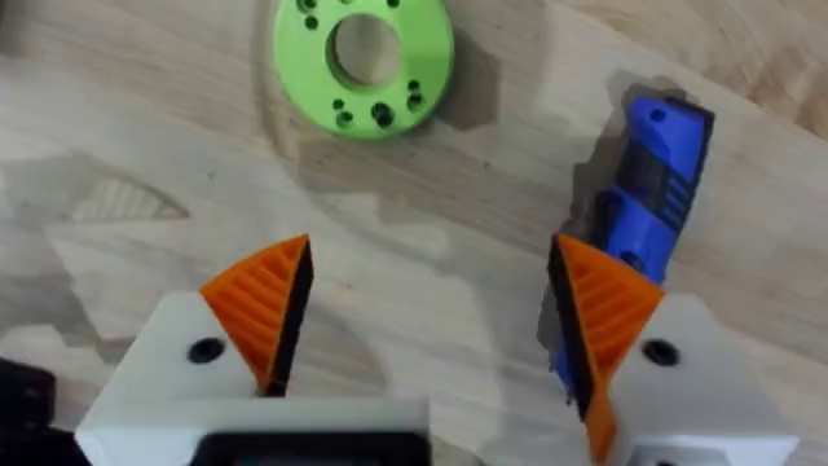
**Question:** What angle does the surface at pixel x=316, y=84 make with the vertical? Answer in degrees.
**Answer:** 88 degrees.

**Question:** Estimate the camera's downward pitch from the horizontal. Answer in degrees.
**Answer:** 59 degrees.

